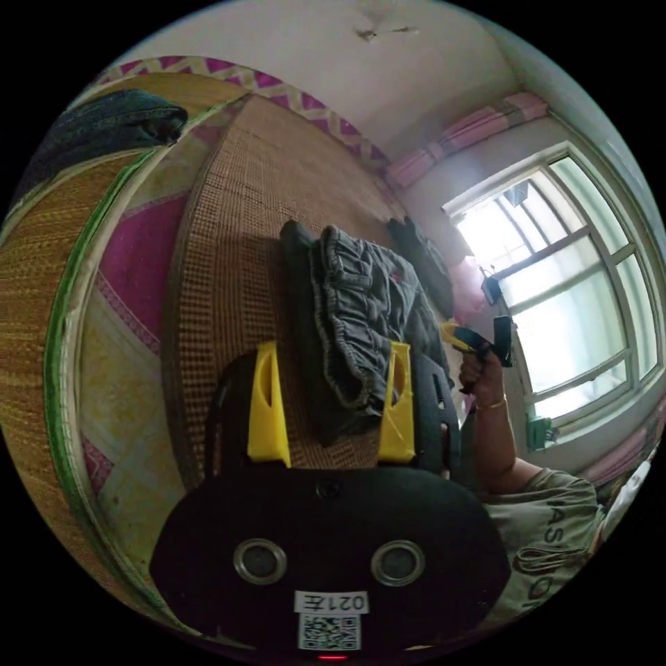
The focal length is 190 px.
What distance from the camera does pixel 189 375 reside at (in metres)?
0.129

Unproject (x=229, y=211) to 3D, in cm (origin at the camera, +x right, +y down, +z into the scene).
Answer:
(-14.4, -16.9, 20.5)

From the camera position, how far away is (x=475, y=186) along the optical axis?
1115 mm

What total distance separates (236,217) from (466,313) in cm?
124.0

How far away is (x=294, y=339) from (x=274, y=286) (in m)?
0.070

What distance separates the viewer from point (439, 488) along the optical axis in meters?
0.045

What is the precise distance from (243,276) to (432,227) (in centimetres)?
180.8

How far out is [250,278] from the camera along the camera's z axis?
7.96 inches

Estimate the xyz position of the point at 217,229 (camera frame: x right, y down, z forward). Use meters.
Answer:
(-0.144, -0.131, 0.186)

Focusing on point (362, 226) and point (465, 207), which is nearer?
point (362, 226)

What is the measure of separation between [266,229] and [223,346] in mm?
185

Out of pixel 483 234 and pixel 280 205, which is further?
pixel 483 234

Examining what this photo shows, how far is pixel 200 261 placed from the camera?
0.162m

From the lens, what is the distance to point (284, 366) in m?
0.197

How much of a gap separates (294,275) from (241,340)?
9.6 cm

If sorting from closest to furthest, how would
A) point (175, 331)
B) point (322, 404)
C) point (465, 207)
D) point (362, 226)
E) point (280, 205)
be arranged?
point (175, 331), point (322, 404), point (280, 205), point (362, 226), point (465, 207)

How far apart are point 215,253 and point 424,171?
2093mm

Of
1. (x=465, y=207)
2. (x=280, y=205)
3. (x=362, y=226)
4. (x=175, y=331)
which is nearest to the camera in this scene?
(x=175, y=331)

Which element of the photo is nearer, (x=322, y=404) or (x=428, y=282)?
(x=322, y=404)

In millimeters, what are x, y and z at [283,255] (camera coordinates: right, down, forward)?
(-75, -115, 251)

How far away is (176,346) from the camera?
0.421 ft

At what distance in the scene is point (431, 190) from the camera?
1.361 m

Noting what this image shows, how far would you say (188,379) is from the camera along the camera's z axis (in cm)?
12.8
